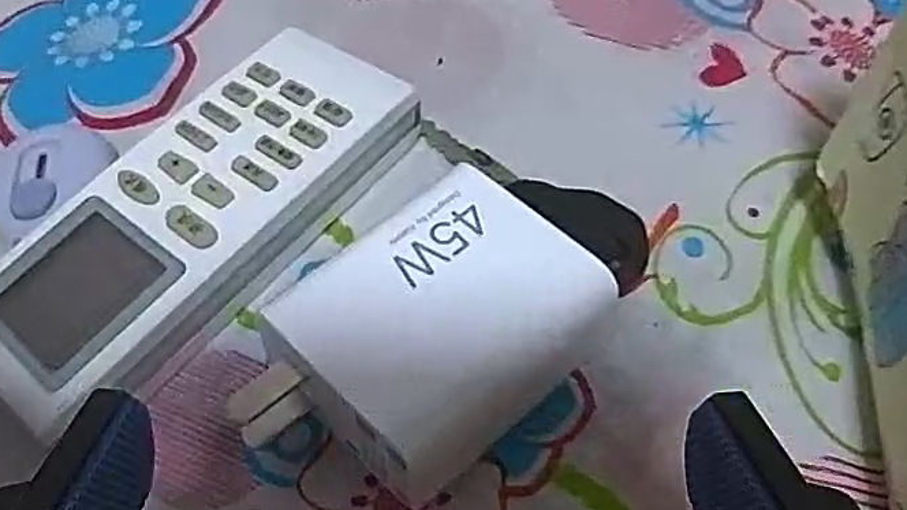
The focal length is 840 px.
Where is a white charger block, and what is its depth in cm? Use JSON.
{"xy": [465, 304], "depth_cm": 15.6}
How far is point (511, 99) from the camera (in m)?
0.229
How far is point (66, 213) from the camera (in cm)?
18.2
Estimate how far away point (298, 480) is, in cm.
16.0
